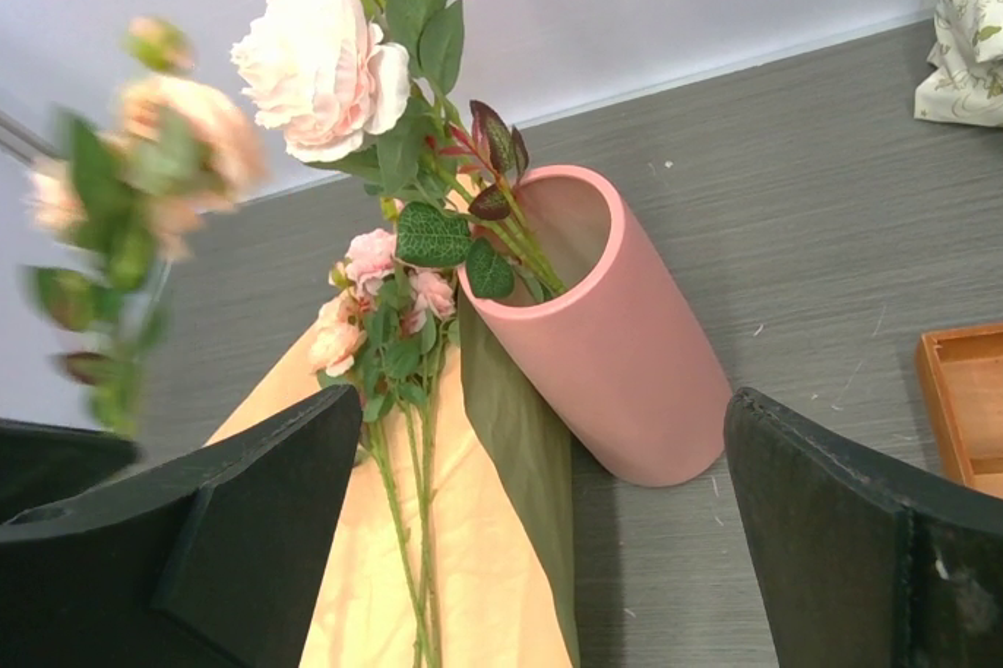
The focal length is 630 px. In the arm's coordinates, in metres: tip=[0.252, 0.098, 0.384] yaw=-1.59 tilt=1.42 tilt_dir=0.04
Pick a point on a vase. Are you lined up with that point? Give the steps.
Vase: pixel (610, 350)
Going straight down, the gripper lands at: (739, 596)
Error right in the picture ~ -0.021 m
Error up in the picture ~ 0.088 m
Picture right, in the arm's axes = (cos(yaw), sin(yaw)) = (cos(-1.59), sin(-1.59)) = (-0.019, -1.000)
Picture up, in the arm's axes = (-sin(yaw), cos(yaw)) = (1.000, -0.019)
Move = error right * picture right + error up * picture up = -0.021 * (-0.019, -1.000) + 0.088 * (1.000, -0.019) = (0.088, 0.019) m
Target = tip + move = (0.252, 0.098) + (0.088, 0.019) = (0.340, 0.117) m
Distance to move = sqrt(0.088**2 + 0.019**2) = 0.090 m
Lined up (within 0.02 m)? 0.090 >= 0.02, so no
